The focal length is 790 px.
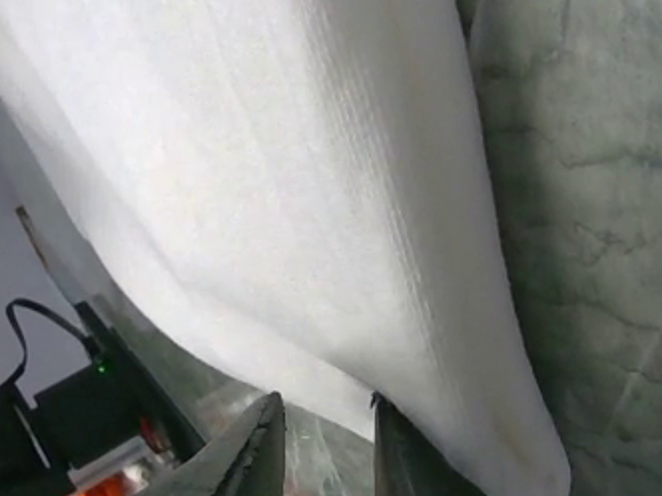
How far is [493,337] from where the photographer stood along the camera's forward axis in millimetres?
103

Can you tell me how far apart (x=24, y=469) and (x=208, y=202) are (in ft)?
1.375

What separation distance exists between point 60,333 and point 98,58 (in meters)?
0.714

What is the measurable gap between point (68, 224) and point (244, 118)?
15.89 inches

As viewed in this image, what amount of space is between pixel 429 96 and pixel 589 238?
0.083 feet

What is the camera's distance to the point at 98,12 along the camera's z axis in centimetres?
16.1

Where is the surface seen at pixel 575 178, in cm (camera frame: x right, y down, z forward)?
(2.5, -0.7, 8.1)

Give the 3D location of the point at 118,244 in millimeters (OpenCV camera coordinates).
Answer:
(-61, -1, 230)

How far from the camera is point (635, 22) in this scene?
0.219 feet

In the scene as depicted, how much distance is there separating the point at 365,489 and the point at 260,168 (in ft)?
0.354

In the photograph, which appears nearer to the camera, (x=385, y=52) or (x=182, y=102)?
(x=385, y=52)

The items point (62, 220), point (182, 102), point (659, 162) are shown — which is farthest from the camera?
point (62, 220)

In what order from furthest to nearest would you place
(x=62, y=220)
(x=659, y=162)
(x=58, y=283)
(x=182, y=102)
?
(x=58, y=283)
(x=62, y=220)
(x=182, y=102)
(x=659, y=162)

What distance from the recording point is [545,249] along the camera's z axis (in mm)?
91

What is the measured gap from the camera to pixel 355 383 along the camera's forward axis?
5.73 inches

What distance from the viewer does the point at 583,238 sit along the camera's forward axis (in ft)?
0.276

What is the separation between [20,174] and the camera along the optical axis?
598 millimetres

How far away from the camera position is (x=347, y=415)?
6.30 inches

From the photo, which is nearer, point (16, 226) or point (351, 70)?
point (351, 70)

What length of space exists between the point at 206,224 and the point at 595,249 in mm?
91

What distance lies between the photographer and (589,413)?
9.8 centimetres

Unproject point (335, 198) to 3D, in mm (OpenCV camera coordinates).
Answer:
(1, -7, 110)

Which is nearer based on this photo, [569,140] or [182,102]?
[569,140]
